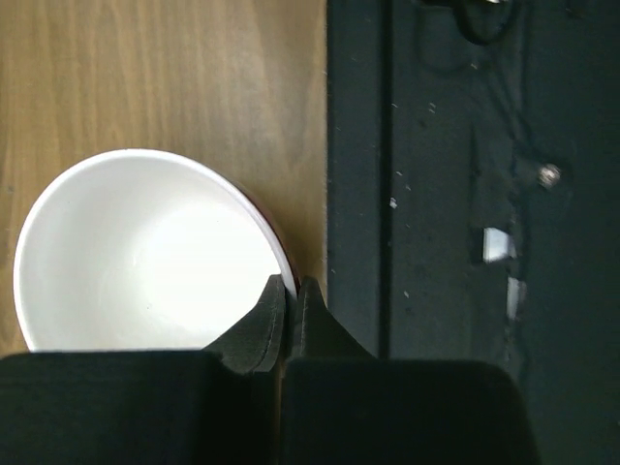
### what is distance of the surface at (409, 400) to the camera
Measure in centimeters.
3.1 cm

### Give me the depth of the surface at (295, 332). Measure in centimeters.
9.0 cm

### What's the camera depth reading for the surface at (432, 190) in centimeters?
19.0 cm

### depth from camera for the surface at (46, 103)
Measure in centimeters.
19.9 cm

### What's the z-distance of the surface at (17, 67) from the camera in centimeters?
19.8 cm

